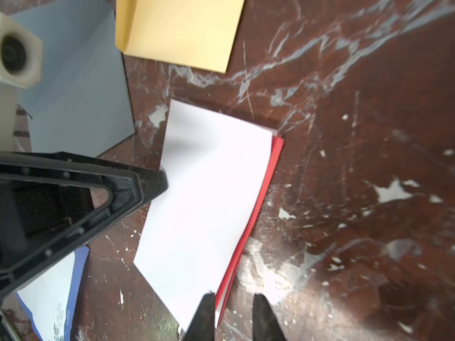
I'm curious how long the paper at (215, 154) is. Use mm. 140
